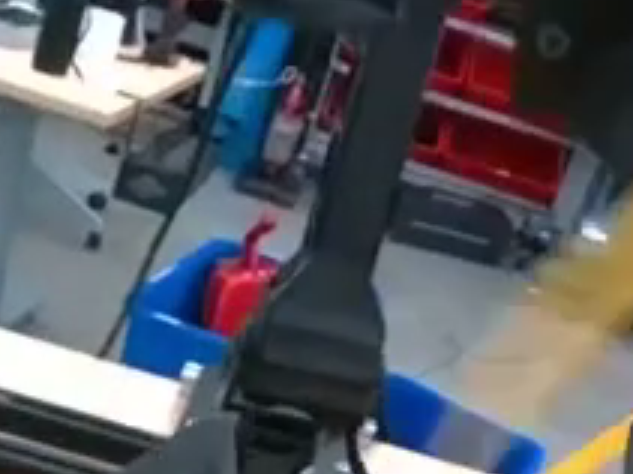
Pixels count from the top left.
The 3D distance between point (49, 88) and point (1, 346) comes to 1091 millimetres.
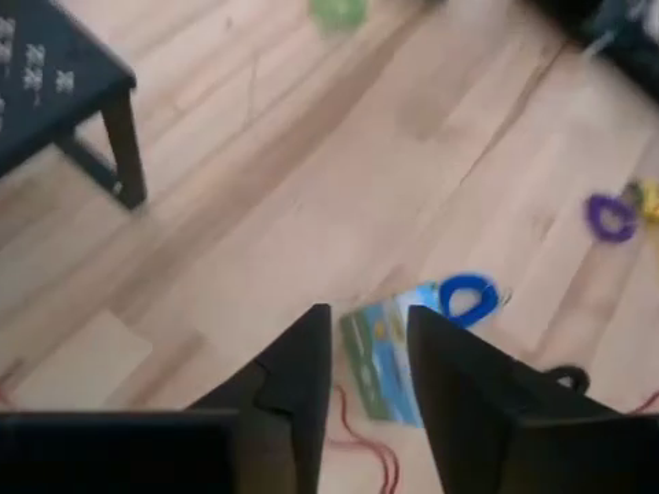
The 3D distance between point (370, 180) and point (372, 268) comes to 75 millimetres.
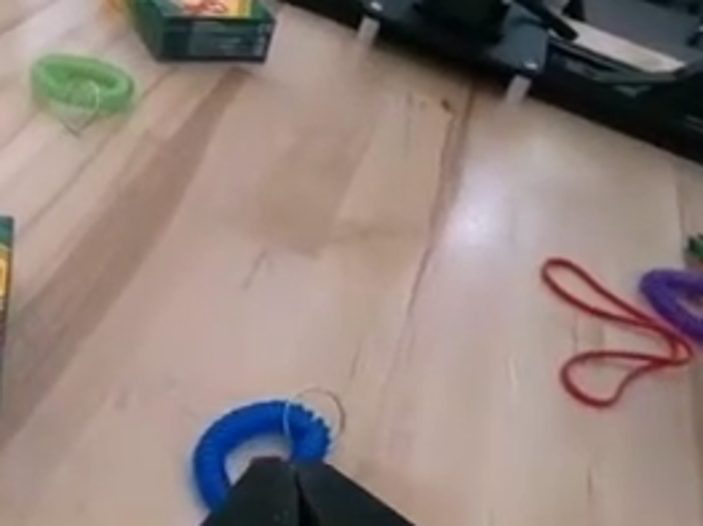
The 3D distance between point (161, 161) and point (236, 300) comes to 100 millimetres.
